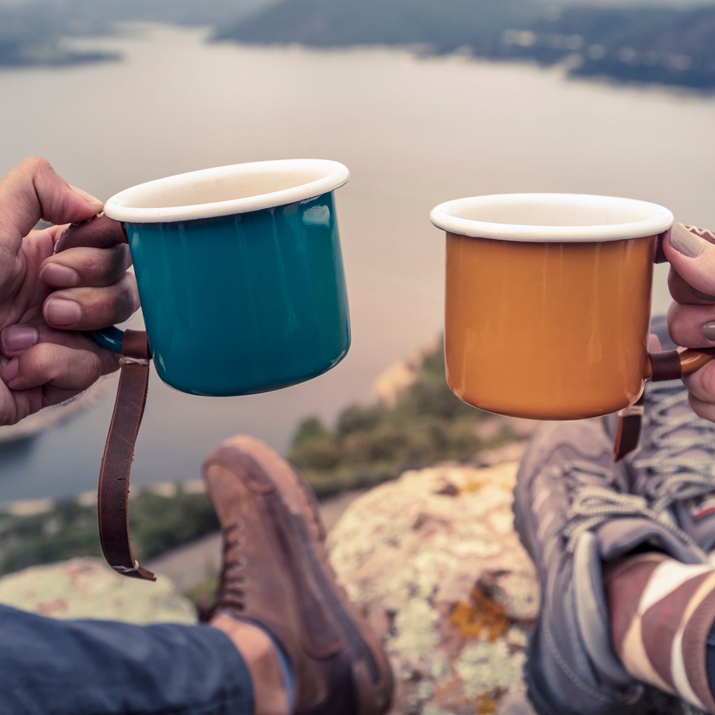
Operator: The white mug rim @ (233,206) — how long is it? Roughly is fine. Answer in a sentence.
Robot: Measured along its longest side, the white mug rim @ (233,206) is about 9 cm.
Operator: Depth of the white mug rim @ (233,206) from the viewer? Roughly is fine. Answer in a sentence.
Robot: The camera depth at the white mug rim @ (233,206) is 35 cm.
